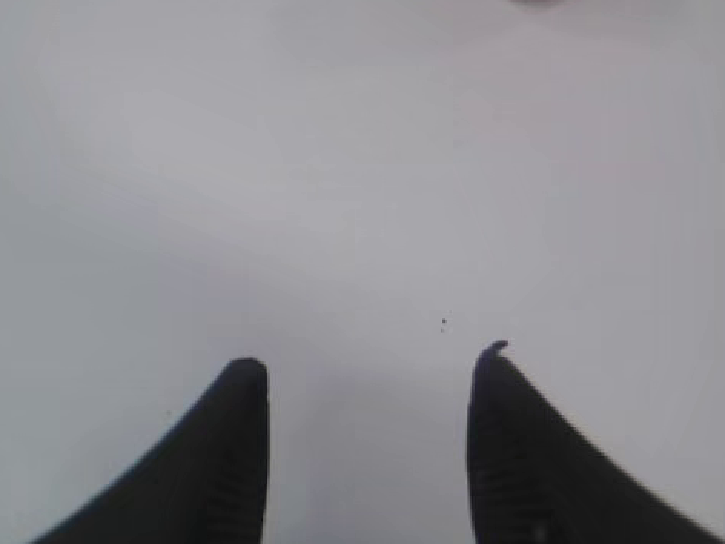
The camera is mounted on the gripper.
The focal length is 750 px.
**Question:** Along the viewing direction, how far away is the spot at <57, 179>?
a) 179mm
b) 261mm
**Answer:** b)

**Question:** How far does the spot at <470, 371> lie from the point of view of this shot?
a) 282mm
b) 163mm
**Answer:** a)

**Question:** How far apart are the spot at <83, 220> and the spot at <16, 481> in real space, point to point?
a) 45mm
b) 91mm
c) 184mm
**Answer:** b)

